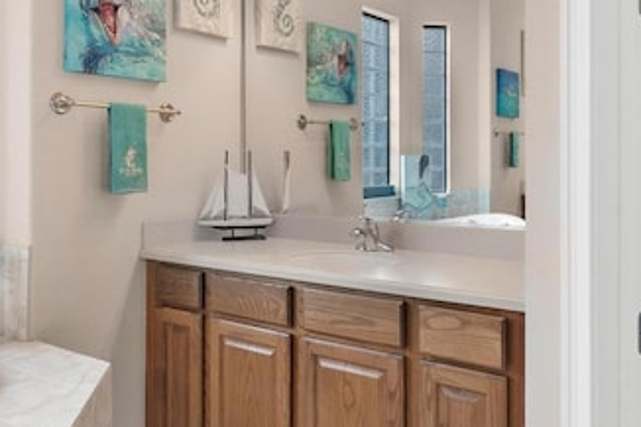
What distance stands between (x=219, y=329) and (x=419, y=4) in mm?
1425

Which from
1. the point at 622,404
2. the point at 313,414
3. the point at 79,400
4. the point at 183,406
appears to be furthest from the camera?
the point at 183,406

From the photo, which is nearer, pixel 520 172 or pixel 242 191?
pixel 520 172

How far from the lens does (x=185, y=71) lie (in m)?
2.78

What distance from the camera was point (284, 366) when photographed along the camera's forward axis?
2.20 m

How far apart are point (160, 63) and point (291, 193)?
0.79 m

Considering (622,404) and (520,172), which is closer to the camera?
(622,404)

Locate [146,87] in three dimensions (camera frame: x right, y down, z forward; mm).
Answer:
(-683, -503, 2638)

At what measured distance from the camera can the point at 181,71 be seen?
2767mm

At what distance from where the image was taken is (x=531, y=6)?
4.32 ft

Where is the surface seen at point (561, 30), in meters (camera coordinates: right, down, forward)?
(0.47, -0.36, 1.25)

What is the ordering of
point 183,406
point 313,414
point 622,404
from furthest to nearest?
1. point 183,406
2. point 313,414
3. point 622,404

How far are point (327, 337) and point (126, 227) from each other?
0.98m

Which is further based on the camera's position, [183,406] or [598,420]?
[183,406]

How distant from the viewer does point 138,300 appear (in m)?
2.67

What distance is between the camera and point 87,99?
96.3 inches

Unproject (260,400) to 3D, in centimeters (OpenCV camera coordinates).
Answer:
(-19, 62, 228)

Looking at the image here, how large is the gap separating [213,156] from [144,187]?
1.41ft

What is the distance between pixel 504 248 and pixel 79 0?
174cm

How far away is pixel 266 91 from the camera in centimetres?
297

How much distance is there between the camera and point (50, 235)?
7.76 feet

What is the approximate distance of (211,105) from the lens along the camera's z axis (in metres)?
2.91

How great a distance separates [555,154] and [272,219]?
5.97ft
